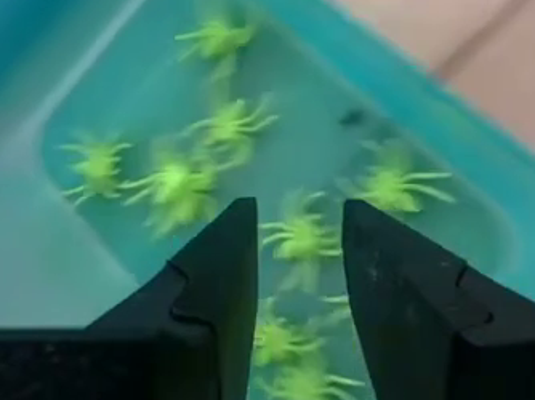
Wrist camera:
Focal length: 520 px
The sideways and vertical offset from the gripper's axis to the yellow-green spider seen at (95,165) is 2.9 inches to the left and 1.0 inches down.
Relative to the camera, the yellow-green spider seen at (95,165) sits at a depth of 8.0 inches.
